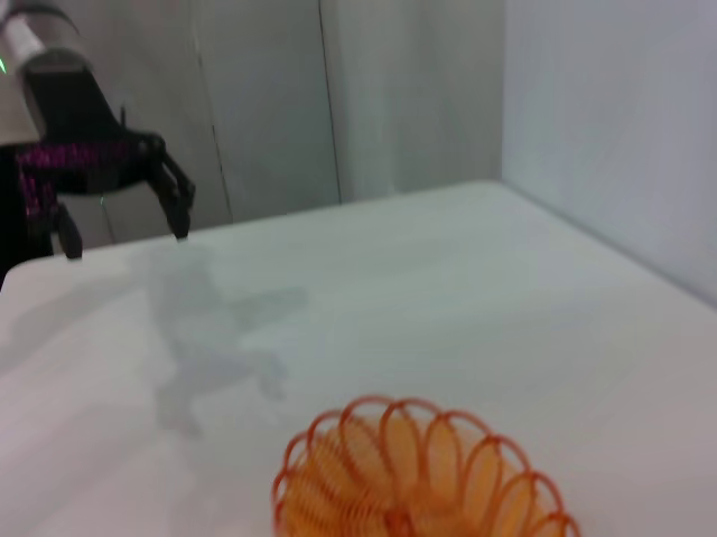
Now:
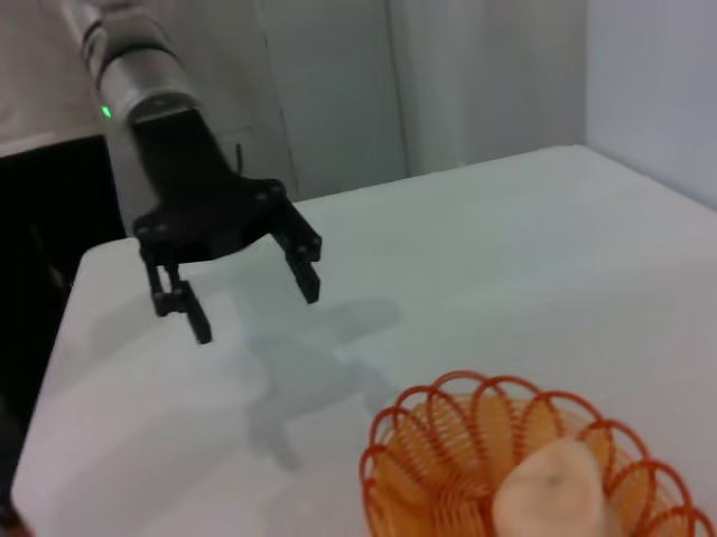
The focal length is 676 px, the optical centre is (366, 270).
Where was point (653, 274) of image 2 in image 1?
[552, 302]
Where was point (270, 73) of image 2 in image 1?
[203, 92]
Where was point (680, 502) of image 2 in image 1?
[554, 508]
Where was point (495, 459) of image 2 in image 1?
[402, 475]
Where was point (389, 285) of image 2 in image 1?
[313, 311]
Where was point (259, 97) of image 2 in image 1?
[191, 116]
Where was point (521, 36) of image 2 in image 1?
[444, 71]
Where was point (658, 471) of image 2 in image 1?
[537, 481]
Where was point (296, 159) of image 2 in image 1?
[228, 177]
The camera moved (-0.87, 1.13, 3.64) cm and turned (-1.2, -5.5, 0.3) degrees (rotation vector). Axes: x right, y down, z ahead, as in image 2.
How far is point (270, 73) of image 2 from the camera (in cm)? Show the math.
In image 1: (203, 92)
Lens distortion: small
With the camera's turn undone = (203, 92) rotated by (1.2, 5.5, -0.3) degrees = (269, 81)
Parallax in y = 81 − 73 = 8 px, too small to triangulate
Estimated depth ≈ 200.6 cm
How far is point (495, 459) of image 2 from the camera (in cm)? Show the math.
In image 1: (402, 475)
Lens distortion: small
With the camera's turn undone = (402, 475) rotated by (1.2, 5.5, -0.3) degrees = (468, 461)
Parallax in x = 468 − 495 = -27 px
Pixels from centre = 468 − 366 = 102 px
Depth = (focal length × move right − pixels from centre × move ahead) / parallax = (676 × (-0.87) − 102 × 3.64) / (-27) = (-588.12 − 371.28) / (-27) = -959.4 / (-27) = 35.5 cm
